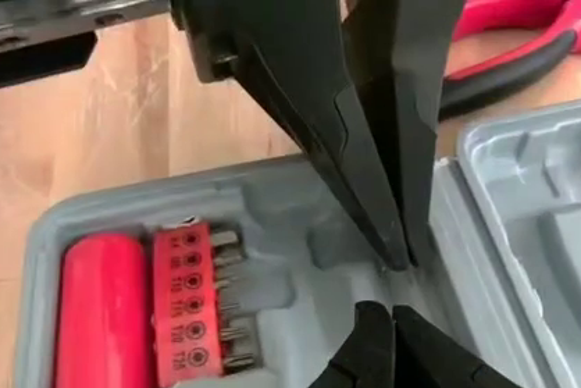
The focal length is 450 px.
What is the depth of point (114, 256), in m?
0.131
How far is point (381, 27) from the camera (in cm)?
10.8
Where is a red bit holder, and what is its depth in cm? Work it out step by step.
Location: (189, 263)
Opposite edges: (198, 224), (198, 377)
Apparent size = 377 - 224 = 153 px
Real size: about 4.5 cm
Distance = focal length * real size / apparent size = 450 * 4.5 / 153 = 13.2 cm
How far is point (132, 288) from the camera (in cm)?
12.9
